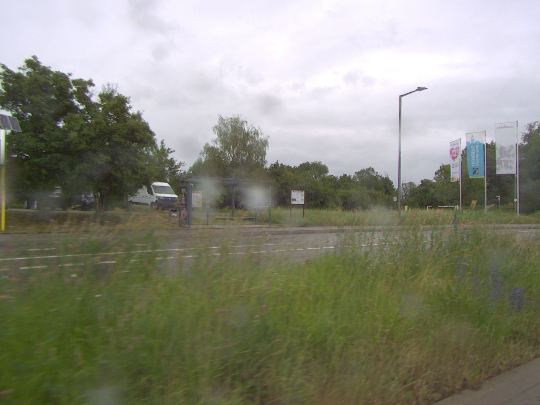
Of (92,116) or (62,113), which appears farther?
(92,116)

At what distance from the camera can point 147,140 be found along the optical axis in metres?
16.0

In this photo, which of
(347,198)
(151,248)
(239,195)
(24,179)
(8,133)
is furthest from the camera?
(347,198)

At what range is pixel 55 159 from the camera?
13.9 m

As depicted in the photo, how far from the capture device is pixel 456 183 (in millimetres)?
40899

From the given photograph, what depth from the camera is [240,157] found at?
41334mm

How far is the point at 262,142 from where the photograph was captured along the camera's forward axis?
132ft

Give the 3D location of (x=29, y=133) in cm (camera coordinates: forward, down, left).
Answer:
(1382, -270, 983)

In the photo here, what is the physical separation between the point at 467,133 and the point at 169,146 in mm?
28884

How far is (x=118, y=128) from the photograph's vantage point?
1431 cm

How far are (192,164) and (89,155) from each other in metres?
35.0

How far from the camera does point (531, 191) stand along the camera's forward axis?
6339 centimetres

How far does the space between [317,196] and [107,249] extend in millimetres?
37165

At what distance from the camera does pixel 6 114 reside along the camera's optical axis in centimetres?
1277

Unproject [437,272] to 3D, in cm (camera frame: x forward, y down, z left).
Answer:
(518, 100, -248)

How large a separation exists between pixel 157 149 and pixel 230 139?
8899mm

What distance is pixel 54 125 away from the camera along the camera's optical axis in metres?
14.3

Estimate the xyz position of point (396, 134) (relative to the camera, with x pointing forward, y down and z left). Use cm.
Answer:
(2278, -428, -828)

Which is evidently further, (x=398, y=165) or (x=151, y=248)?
(x=398, y=165)

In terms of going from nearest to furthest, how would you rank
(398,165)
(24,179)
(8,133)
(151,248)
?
(151,248) → (24,179) → (8,133) → (398,165)

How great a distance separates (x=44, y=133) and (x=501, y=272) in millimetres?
15339

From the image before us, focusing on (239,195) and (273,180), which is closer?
(273,180)

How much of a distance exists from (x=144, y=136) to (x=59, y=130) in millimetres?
3436
